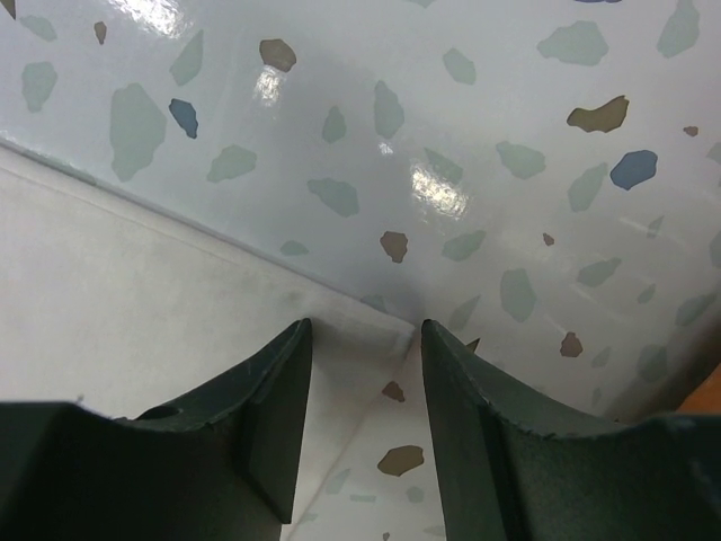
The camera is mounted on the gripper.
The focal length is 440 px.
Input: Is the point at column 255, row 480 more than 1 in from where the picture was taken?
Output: Yes
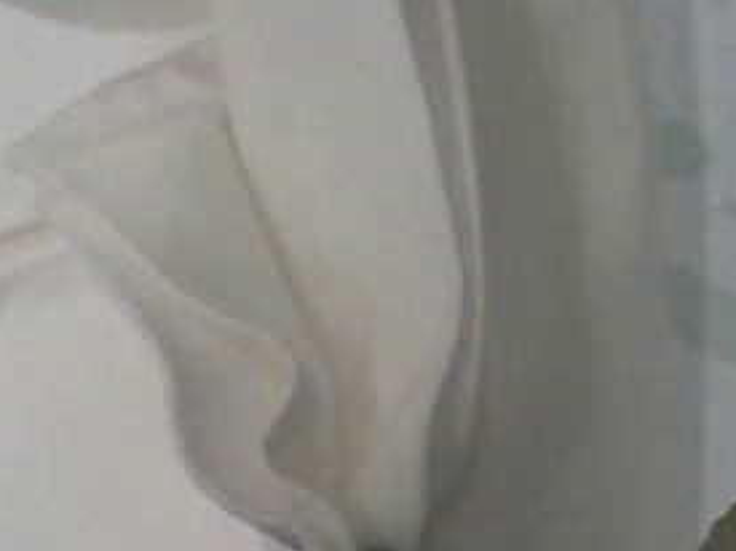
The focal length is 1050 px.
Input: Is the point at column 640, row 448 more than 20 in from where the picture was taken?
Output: No
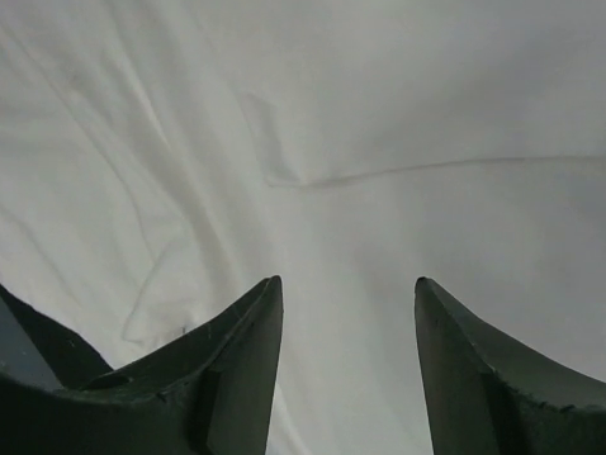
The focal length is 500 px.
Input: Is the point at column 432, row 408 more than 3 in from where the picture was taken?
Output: Yes
